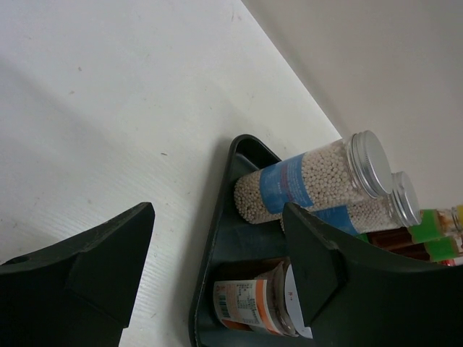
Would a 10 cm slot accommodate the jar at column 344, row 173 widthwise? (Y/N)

Y

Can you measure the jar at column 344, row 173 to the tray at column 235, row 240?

about 13.3 cm

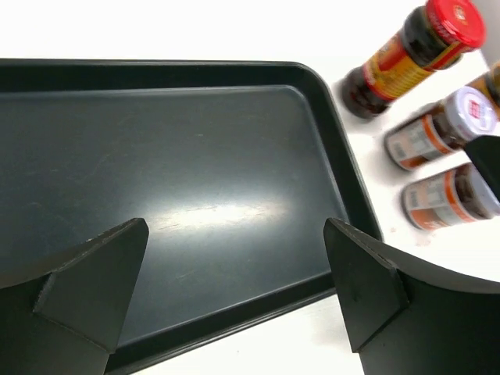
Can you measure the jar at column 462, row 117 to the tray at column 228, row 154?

about 23.1 cm

